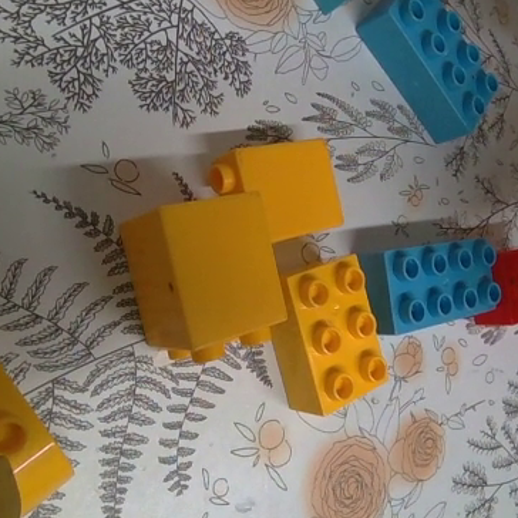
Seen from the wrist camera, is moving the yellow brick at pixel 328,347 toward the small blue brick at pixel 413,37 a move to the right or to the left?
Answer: right
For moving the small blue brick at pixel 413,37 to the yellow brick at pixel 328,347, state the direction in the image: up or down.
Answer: down
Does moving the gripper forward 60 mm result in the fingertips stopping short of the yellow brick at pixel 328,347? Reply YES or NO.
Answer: YES
